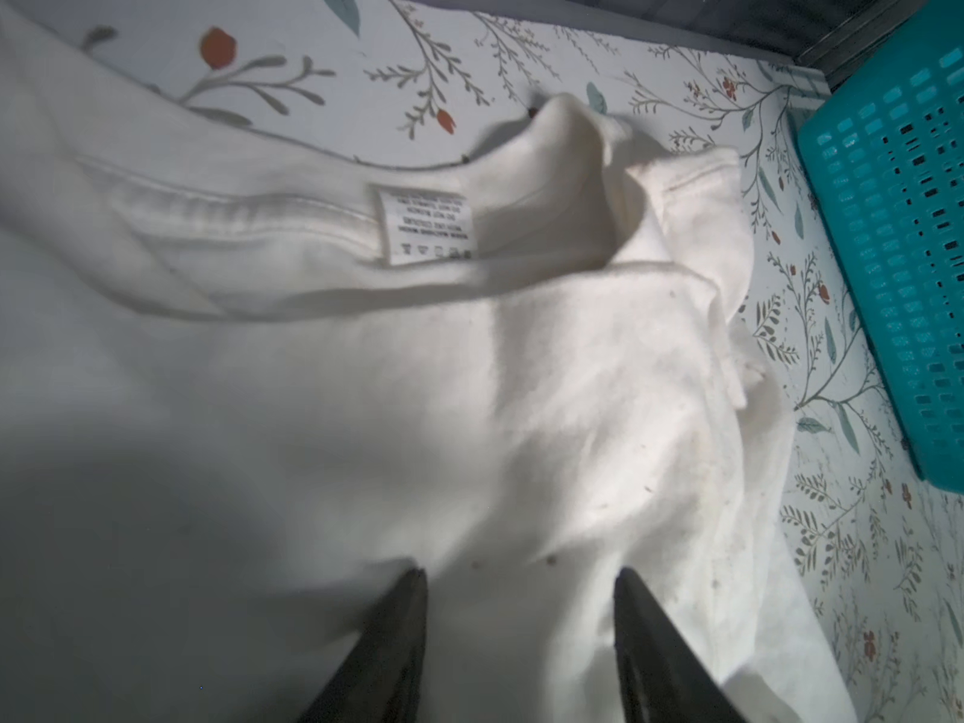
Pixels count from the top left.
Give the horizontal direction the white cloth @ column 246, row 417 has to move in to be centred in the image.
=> right
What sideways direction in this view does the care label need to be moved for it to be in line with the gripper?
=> right
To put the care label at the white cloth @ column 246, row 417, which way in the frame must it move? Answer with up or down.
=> down
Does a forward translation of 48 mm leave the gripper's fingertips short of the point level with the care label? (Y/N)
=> Y
